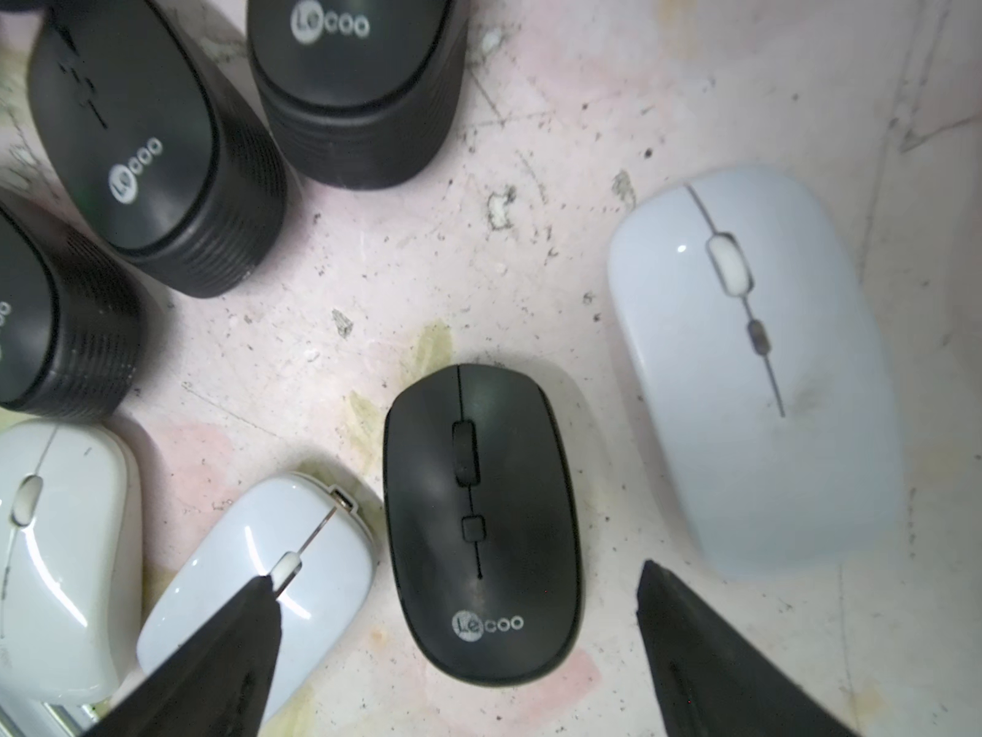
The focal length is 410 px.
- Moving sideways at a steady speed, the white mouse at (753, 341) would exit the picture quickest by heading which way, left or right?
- Right
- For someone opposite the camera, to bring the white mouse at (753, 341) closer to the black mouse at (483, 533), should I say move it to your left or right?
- Right
